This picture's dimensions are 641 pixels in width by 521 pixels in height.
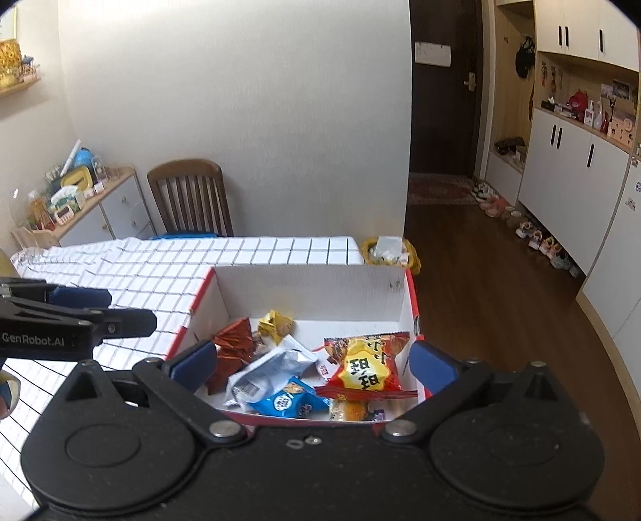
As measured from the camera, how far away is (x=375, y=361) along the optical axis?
285 mm

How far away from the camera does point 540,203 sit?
5.433ft

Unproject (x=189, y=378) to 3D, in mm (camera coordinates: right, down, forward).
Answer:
(-45, 38, 97)

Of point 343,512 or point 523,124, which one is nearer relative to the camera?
point 343,512

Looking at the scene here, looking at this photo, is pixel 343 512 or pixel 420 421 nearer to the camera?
pixel 343 512

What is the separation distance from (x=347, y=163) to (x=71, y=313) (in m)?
1.197

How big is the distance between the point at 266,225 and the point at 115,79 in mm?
1054

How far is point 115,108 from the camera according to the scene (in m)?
0.997

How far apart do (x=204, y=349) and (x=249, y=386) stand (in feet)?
0.817

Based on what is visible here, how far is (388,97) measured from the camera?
993mm

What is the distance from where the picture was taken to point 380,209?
131.3cm

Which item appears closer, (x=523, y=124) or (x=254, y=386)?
(x=254, y=386)

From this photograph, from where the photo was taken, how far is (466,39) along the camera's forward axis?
5.937 feet

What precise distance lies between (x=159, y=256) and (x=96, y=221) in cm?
64.1

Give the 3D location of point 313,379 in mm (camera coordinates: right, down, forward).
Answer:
(-2, 139, 373)

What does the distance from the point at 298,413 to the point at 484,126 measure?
116.54 inches

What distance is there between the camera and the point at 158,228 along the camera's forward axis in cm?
140.9

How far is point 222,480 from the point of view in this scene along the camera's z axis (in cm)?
4.1

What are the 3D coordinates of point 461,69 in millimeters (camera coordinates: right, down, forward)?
(1341, -1855, 2008)

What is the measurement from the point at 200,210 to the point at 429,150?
2223 mm

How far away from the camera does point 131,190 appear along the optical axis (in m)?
1.189

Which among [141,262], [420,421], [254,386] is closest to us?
[420,421]

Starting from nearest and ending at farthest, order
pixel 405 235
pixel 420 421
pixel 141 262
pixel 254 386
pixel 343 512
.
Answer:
1. pixel 343 512
2. pixel 420 421
3. pixel 254 386
4. pixel 141 262
5. pixel 405 235
